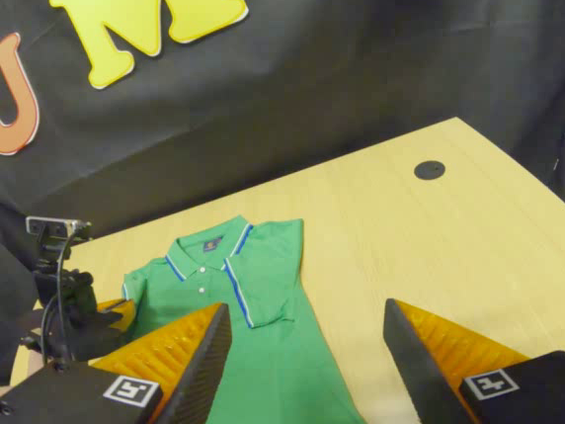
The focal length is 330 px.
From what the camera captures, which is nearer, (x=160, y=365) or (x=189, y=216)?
(x=160, y=365)

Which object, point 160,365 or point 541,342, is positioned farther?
point 541,342

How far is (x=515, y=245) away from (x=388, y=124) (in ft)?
1.28

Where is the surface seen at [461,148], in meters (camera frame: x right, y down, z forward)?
(0.332, -0.126, 0.508)

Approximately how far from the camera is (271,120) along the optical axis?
579mm

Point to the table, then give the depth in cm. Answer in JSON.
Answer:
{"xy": [509, 251], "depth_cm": 32.7}

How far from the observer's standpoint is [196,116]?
0.56m

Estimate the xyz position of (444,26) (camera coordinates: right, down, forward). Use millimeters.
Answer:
(312, -399, 450)

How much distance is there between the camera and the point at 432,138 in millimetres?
566

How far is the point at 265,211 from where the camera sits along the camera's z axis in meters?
0.58

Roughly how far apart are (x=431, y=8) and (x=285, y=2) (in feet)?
0.91

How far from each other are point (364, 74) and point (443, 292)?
0.45 m

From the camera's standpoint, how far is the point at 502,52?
470 millimetres

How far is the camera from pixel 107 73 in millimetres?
496

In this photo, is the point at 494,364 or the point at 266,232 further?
the point at 266,232

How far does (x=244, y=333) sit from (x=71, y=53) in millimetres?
659

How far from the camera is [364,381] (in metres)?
0.29

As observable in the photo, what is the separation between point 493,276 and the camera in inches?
12.41
